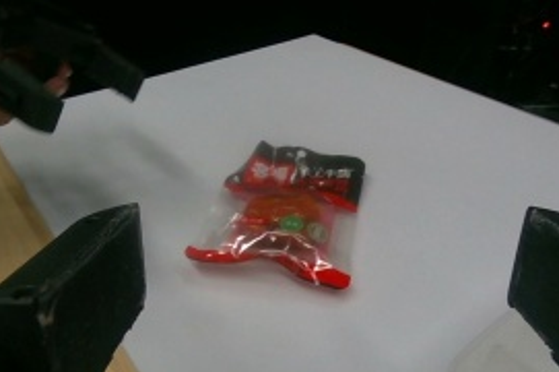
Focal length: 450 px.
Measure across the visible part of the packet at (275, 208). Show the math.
True span ~ 11.4 cm
Endpoints: (222, 198), (351, 224)
Apparent span = sqrt((351 - 222)**2 + (224 - 198)**2) = 132 px
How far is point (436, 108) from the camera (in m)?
0.532
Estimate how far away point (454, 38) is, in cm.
160.5
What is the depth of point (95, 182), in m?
0.412
